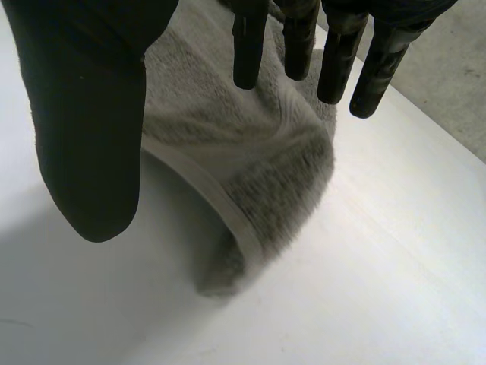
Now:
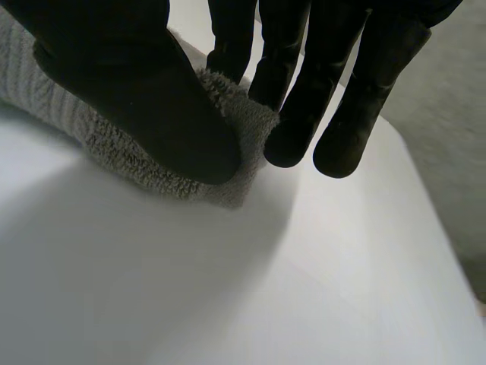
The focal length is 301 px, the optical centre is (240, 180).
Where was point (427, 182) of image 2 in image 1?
out of view
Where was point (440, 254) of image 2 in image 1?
out of view
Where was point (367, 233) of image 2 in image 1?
out of view
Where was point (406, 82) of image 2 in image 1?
out of view
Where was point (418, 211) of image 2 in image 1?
out of view
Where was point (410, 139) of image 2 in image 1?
out of view
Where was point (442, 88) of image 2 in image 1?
out of view
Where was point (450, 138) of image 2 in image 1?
out of view
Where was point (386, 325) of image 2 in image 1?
out of view
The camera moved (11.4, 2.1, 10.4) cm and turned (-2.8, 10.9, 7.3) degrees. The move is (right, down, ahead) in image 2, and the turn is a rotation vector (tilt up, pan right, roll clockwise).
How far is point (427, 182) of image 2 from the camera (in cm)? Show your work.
Same point in image 1: out of view, so can't triangulate
Depth ≈ 66.5 cm
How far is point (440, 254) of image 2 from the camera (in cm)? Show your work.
Same point in image 1: out of view, so can't triangulate
Depth ≈ 29.2 cm
